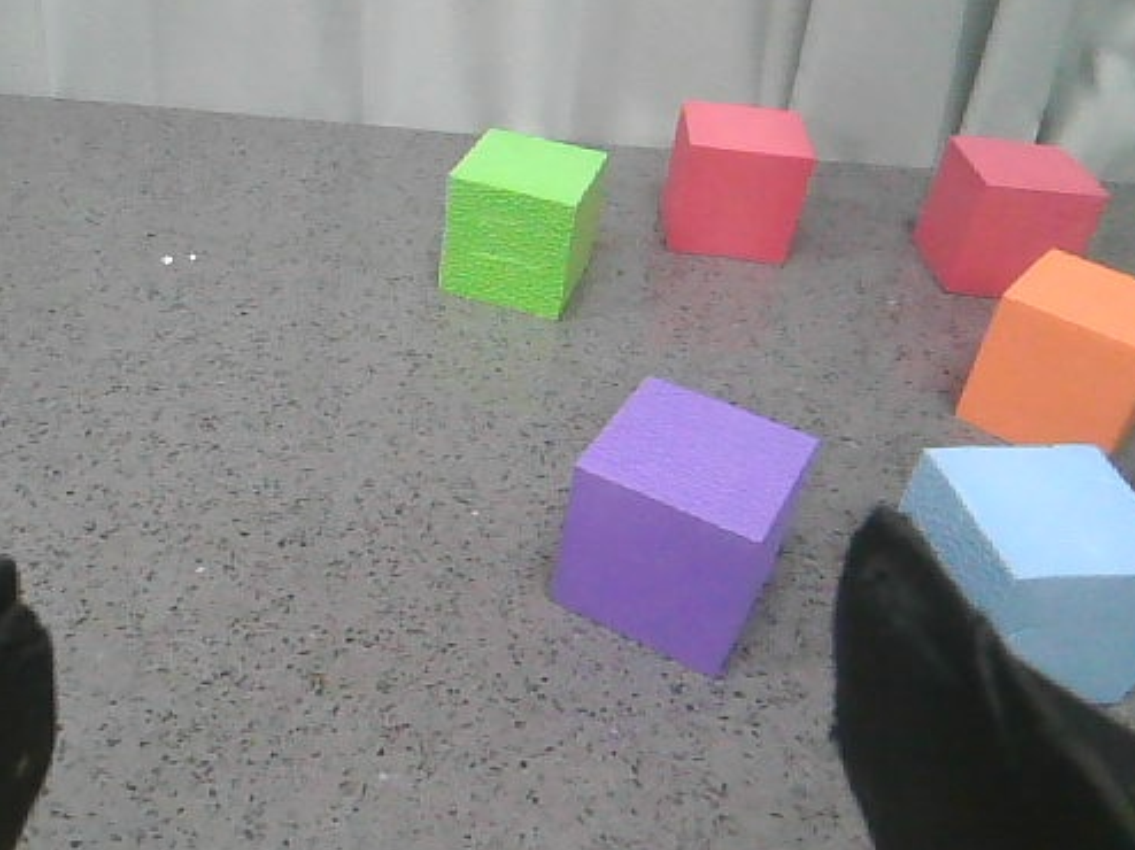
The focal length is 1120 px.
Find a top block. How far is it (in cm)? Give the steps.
Position in the image: (1009, 201)
Edge pixels: (981, 295), (1037, 146)
Size in pixels = √((1037 - 981)² + (295 - 146)²) = 159 px
Real size ≈ 8.0 cm
Distance from the camera = focal length · real size / size in pixels = 1120 · 8.0 / 159 = 56.4 cm
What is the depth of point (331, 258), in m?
0.555
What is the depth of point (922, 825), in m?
0.087
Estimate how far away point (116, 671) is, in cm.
34.1
